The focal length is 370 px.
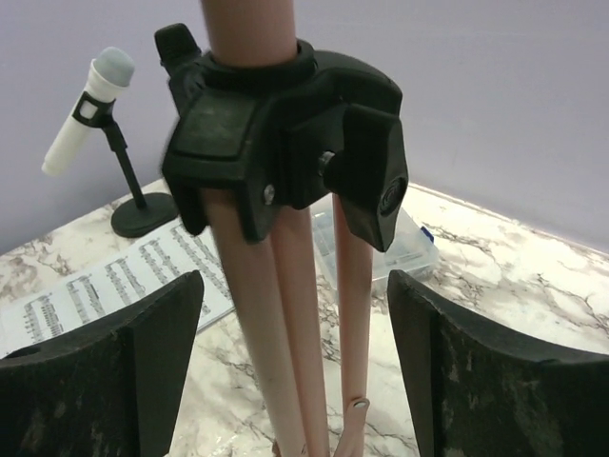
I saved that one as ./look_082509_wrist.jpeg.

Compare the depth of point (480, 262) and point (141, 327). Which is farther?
point (480, 262)
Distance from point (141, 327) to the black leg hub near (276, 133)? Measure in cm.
6.2
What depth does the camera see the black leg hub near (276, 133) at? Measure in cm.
9.8
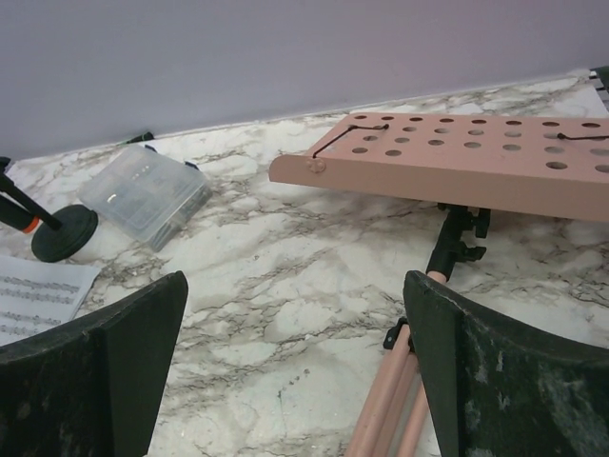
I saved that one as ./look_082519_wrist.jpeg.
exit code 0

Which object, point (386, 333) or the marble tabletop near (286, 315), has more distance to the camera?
marble tabletop near (286, 315)
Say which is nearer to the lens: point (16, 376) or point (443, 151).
point (16, 376)
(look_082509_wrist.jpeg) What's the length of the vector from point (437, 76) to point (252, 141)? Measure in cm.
51.8
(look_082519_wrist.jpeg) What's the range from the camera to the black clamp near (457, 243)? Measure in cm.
38.0
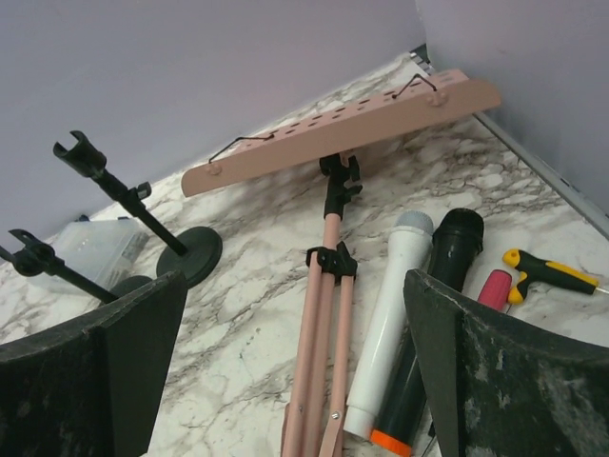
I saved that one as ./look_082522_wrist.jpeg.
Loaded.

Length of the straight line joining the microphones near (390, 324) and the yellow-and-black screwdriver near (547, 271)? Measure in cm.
15.2
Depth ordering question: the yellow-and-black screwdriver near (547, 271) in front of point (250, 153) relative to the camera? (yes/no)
yes
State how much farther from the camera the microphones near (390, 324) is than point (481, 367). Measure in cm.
27.1
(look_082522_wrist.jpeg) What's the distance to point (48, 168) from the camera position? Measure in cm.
72.8
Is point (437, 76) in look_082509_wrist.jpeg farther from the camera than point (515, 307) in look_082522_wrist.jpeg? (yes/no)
yes
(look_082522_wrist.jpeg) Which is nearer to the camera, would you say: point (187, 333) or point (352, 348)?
point (352, 348)
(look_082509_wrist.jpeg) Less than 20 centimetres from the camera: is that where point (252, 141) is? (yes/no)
yes
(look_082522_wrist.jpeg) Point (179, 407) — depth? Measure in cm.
42.5
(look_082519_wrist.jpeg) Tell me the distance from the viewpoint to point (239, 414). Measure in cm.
37.5
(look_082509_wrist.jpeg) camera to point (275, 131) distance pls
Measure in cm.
9.7
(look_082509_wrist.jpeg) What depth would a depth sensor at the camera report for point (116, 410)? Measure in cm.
8.4
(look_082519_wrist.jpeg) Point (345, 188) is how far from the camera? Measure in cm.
38.9
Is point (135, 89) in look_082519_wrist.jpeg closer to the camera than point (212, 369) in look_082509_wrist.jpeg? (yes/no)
no
